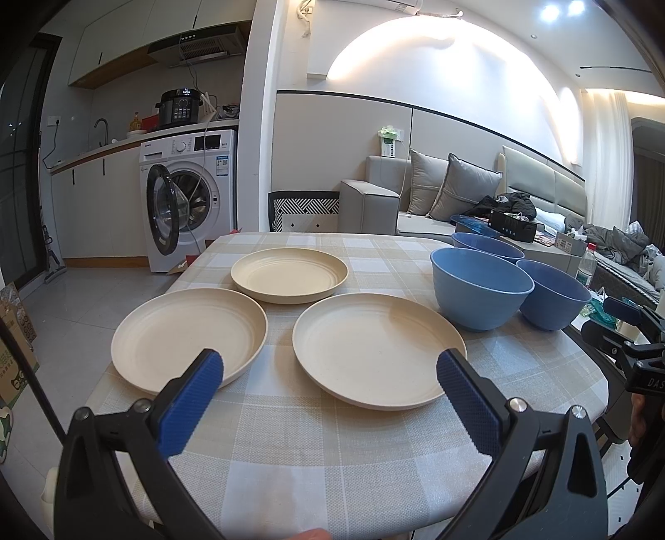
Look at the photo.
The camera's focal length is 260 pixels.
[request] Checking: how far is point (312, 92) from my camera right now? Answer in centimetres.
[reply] 153 centimetres
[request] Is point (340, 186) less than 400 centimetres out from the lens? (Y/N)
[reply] Y
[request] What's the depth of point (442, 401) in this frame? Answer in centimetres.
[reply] 21 centimetres
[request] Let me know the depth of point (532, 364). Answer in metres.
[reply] 0.25 metres
